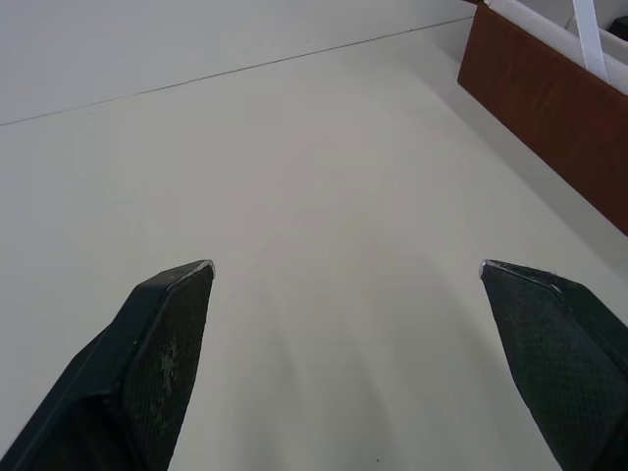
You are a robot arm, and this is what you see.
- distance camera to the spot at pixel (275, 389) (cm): 14.5
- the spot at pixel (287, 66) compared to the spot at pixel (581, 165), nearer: spot at pixel (581, 165)
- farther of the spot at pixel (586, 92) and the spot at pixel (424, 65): spot at pixel (424, 65)
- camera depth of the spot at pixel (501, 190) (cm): 20.3
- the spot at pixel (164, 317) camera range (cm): 7.0
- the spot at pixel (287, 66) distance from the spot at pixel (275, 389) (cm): 23.1
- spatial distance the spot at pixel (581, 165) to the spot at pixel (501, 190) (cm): 3.9
